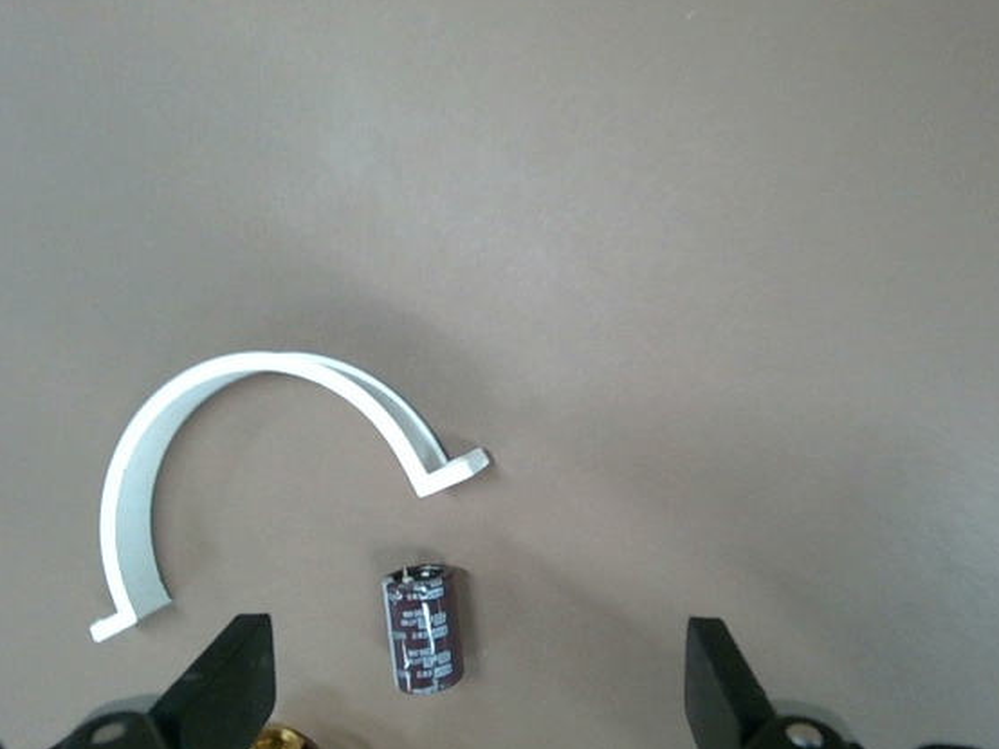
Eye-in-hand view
**Which direction, right or left, gets the white curved plastic clip over to the small dark cylindrical capacitor?**
Right.

**Does the small dark cylindrical capacitor span more than 5cm in width?**
No.

**Answer up or down. In the frame, which way is the small dark cylindrical capacitor from the white curved plastic clip?**
Down.

